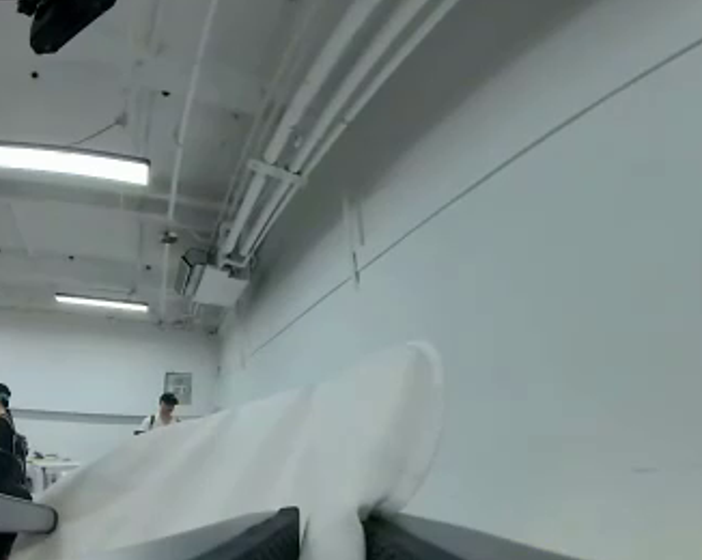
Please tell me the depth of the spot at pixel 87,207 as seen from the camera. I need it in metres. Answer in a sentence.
The range from the camera to the spot at pixel 87,207 is 3.091 metres.
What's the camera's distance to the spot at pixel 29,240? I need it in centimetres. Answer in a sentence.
The distance between the lens and the spot at pixel 29,240 is 345.5 centimetres.
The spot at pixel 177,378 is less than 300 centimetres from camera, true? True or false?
False
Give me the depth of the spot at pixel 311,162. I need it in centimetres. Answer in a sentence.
The spot at pixel 311,162 appears at a camera distance of 206.6 centimetres.
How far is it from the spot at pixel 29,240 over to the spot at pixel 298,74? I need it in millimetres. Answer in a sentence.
The vector from the spot at pixel 29,240 to the spot at pixel 298,74 has a length of 4419 millimetres.
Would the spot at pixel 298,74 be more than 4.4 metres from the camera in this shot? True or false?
False
